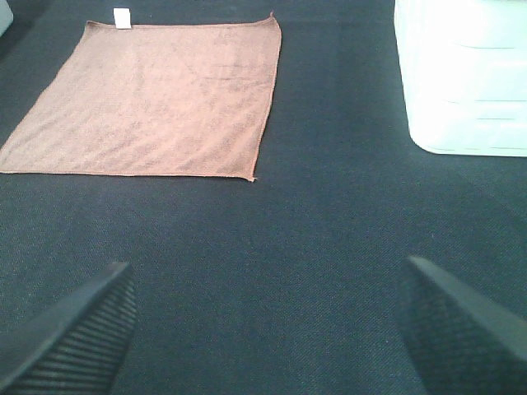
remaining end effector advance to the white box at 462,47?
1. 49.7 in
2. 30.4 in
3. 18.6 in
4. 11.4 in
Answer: 4.
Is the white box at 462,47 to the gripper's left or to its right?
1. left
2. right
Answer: 2.
